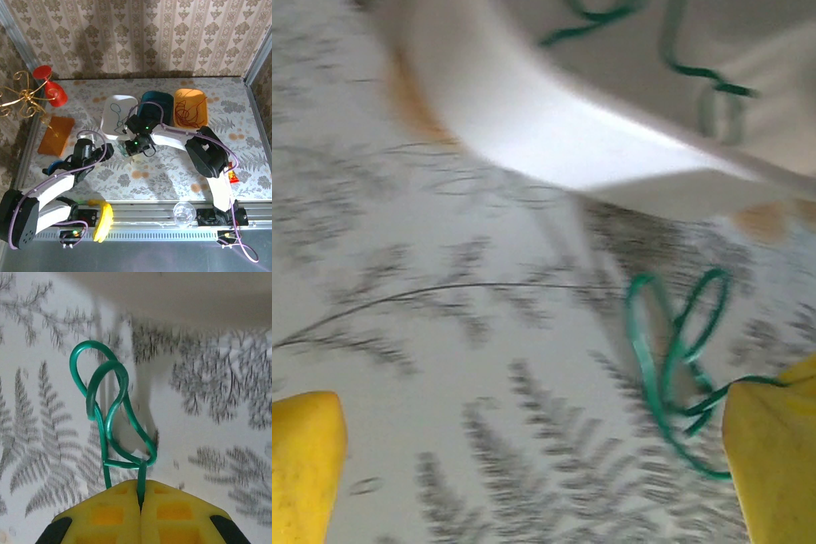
gripper advance to level with the white tray @ (x=532, y=130) (centimeters):
6.5
vertical end effector jog to the white tray @ (x=532, y=130) in wrist frame (centimeters):
up by 3.4
